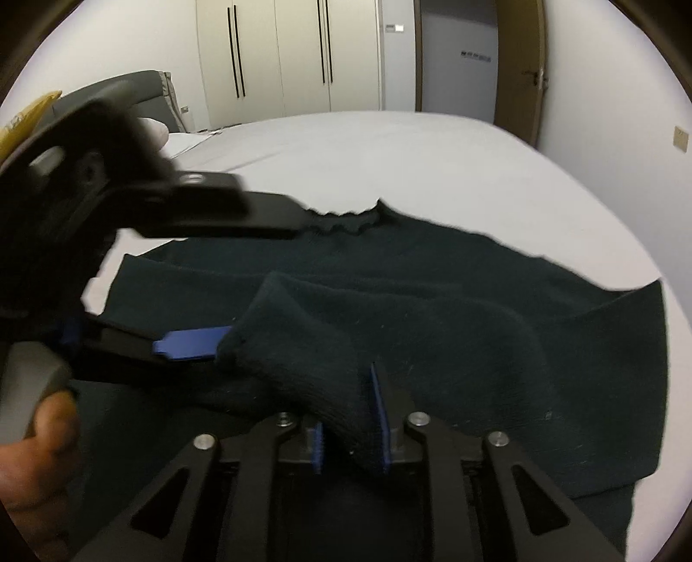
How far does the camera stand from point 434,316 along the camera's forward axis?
0.175 meters

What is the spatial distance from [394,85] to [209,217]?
2.831 m

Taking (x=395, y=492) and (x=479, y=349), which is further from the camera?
(x=479, y=349)

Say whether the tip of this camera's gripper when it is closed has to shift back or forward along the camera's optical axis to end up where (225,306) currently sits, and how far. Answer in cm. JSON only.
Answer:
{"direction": "forward", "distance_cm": 7.3}

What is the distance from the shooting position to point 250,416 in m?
0.132

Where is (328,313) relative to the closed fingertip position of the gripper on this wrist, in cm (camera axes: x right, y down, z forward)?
(-1.3, -2.8, 4.1)

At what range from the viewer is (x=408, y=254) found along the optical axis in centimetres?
23.4

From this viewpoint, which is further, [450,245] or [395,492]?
[450,245]

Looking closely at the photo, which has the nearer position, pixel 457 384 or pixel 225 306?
pixel 457 384

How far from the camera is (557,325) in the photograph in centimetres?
16.7

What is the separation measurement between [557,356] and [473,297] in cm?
8.4

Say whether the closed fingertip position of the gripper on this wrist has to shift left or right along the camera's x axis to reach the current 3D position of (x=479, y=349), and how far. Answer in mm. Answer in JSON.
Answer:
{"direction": "right", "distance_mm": 84}

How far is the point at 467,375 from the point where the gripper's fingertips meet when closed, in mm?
75

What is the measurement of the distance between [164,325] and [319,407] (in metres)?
0.172

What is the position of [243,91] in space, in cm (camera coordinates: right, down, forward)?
(-90.8, -182.1, 168.1)

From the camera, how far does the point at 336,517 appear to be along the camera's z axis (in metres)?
0.100

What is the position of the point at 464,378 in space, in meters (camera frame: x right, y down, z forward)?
(0.071, 0.047, 0.146)

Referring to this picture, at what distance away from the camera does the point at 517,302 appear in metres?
0.185

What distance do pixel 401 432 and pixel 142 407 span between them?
0.176 m

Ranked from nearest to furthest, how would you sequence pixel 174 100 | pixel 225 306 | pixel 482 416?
1. pixel 482 416
2. pixel 225 306
3. pixel 174 100

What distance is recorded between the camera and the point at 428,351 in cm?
16.1

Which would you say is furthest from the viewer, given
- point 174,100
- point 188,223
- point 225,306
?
point 174,100

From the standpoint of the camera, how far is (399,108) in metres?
2.147

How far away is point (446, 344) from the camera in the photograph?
0.162 metres

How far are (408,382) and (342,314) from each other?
0.197ft

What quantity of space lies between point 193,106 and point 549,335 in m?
2.683

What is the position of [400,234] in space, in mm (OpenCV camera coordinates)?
(53, -65, 256)
